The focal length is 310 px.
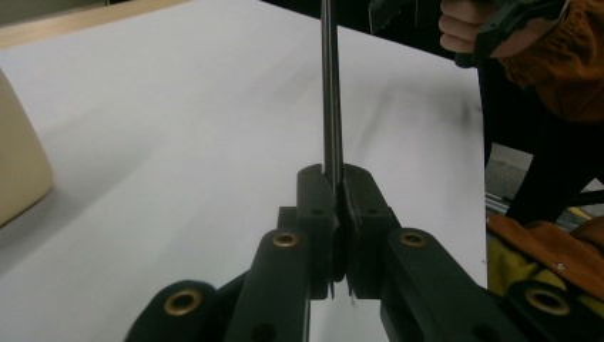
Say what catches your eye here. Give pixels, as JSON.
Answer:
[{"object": "shaft", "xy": [331, 91]}]

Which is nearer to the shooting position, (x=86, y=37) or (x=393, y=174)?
(x=393, y=174)

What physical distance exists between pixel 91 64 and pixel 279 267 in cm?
37.0

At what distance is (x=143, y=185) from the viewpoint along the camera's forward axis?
0.726 feet

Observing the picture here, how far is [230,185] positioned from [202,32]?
30.4 cm

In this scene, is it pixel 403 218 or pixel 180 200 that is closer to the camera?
pixel 180 200

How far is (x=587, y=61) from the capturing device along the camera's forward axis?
305 millimetres

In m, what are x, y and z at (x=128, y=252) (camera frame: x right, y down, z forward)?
(-0.103, 0.049, 0.183)

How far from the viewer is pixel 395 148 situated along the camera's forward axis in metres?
0.311

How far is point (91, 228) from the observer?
190 millimetres

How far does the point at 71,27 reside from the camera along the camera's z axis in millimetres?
417

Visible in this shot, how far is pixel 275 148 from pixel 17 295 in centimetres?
19.1

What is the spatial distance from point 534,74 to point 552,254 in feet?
0.616

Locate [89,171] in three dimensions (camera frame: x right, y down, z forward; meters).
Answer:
(-0.154, 0.001, 0.222)

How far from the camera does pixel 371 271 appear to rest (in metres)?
0.076

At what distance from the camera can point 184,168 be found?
241 mm

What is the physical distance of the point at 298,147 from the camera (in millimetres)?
286

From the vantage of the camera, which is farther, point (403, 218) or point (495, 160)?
point (495, 160)
